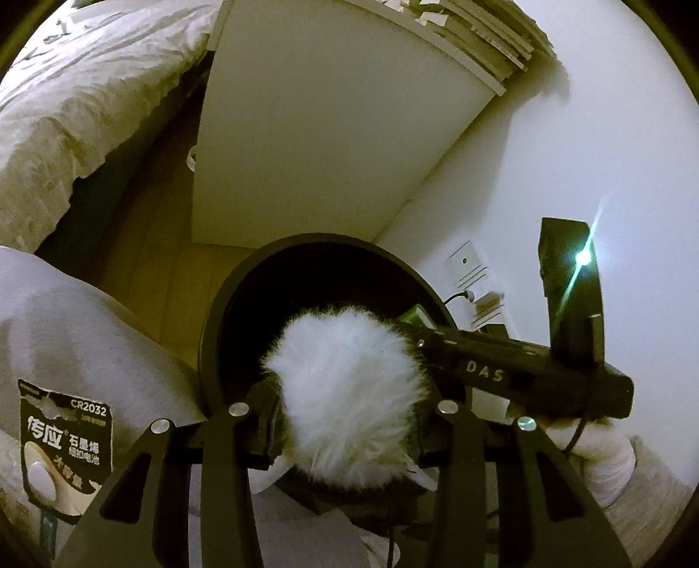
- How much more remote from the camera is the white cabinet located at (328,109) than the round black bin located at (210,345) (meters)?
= 0.280
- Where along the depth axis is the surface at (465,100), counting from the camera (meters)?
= 0.440
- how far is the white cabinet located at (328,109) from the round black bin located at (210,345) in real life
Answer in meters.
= 0.496
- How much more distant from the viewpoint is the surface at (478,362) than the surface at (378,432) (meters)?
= 0.040
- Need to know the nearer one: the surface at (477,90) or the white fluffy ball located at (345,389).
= white fluffy ball located at (345,389)
